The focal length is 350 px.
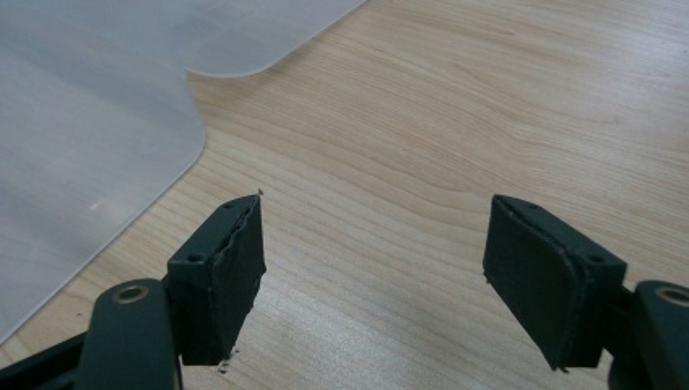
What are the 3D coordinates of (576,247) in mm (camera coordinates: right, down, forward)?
(46, 11, 70)

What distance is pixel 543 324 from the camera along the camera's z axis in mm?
76

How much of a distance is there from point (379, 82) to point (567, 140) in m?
0.109

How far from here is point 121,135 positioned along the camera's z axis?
17.5cm

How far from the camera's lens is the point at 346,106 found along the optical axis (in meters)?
0.198

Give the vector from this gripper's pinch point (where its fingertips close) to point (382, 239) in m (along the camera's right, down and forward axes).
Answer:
(0.008, 0.013, 0.037)

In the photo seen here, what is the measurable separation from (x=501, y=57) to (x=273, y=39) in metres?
0.147

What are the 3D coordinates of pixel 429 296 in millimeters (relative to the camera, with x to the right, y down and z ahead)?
(33, 39, 136)

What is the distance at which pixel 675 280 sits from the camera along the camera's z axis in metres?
0.143

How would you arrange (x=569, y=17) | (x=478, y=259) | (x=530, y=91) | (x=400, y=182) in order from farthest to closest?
(x=569, y=17) > (x=530, y=91) > (x=400, y=182) > (x=478, y=259)

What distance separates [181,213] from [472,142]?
0.479 ft

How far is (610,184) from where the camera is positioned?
0.171 m

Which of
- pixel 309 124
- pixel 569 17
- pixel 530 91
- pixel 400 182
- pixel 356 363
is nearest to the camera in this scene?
pixel 356 363

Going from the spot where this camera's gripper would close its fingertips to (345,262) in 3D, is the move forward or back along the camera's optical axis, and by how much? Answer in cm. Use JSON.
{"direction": "forward", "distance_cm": 3.1}

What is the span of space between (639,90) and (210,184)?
10.07 inches

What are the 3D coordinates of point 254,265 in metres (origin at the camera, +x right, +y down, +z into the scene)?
(-0.023, 0.018, 0.091)

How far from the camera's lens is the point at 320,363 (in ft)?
0.397

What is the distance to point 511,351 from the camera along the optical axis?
12.5cm

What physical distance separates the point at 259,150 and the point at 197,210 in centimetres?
4.2

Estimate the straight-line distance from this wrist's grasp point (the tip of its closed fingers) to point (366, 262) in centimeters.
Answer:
3.7

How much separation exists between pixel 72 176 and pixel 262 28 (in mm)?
139

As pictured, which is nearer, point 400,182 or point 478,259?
point 478,259

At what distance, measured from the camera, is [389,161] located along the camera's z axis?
17.5 cm

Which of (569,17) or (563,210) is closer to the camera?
(563,210)

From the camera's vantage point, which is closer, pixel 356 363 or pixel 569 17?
pixel 356 363

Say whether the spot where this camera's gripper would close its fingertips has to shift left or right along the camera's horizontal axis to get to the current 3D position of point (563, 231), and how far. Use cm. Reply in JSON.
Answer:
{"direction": "right", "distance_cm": 3.9}

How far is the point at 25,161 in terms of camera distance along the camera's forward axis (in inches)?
6.50
